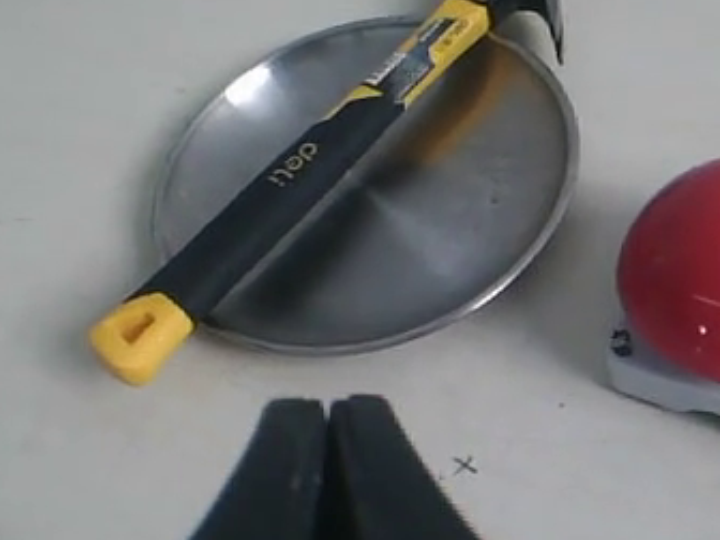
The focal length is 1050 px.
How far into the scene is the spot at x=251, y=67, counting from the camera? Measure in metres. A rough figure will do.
about 0.56 metres

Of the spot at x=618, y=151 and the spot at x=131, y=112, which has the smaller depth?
the spot at x=618, y=151

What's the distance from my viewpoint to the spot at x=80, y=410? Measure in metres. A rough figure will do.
about 0.48 metres

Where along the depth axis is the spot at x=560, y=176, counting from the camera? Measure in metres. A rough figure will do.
about 0.46 metres

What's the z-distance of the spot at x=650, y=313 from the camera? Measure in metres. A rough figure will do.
about 0.37 metres

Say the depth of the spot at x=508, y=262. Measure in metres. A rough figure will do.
about 0.44 metres

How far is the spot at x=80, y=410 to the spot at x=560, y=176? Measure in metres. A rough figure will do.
about 0.24 metres

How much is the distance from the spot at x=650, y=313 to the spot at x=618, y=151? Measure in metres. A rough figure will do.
about 0.13 metres

